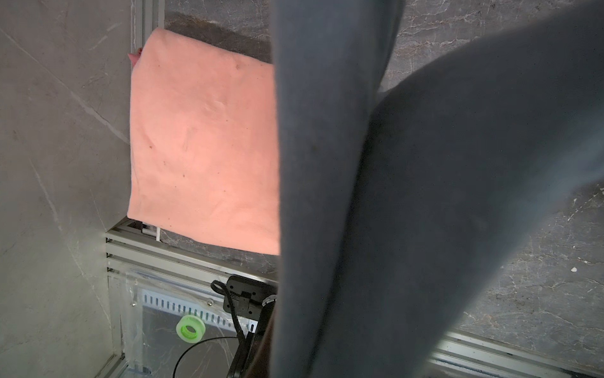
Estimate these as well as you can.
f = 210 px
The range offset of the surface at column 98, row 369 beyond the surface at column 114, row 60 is 134 mm.
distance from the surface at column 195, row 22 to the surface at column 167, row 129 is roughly 133 mm
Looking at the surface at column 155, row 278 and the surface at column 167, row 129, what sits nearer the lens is the surface at column 167, row 129.
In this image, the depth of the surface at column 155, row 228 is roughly 381 mm.
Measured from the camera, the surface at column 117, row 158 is 353 mm away.
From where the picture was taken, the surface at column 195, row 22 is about 261 mm away.
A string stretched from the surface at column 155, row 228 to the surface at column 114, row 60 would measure 252 mm.
